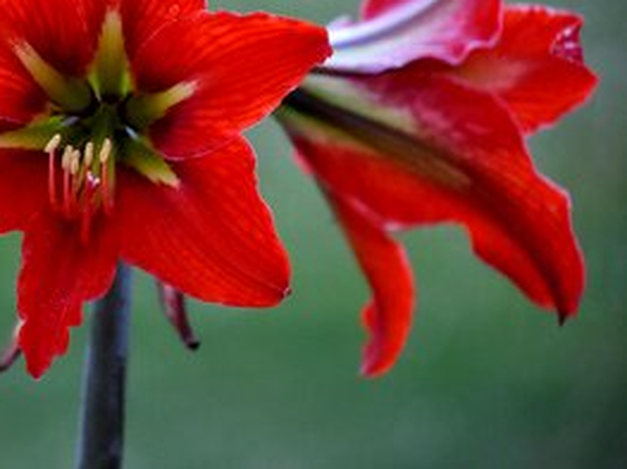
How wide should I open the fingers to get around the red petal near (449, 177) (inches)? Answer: Around 1.7 inches
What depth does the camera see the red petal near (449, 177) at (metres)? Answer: Around 0.620 metres
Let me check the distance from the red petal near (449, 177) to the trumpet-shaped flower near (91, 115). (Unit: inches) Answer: Around 4.1 inches
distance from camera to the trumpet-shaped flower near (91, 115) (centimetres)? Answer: Around 61.8 centimetres
